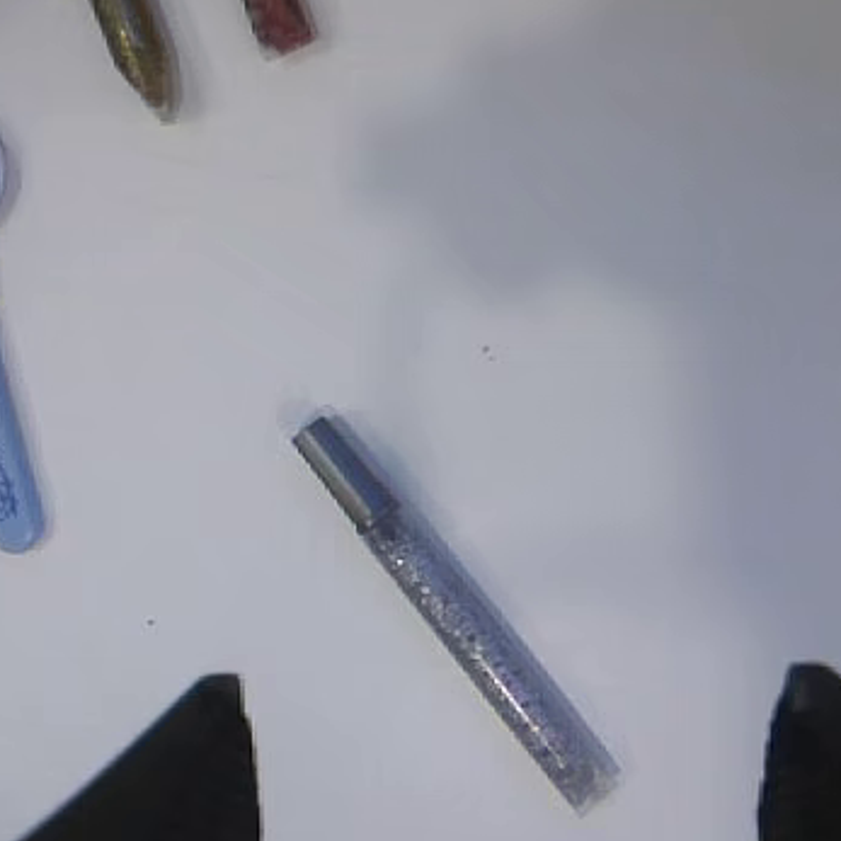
Could a parallel gripper set to 3 centimetres close around the silver glitter glue stick?
Answer:
Yes
How long is the silver glitter glue stick at its longest point? Tell me briefly.
Answer:
About 13.0 centimetres.
Estimate the distance from the camera to the silver glitter glue stick. Tell me briefly.
Answer:
The depth is 32.1 centimetres.
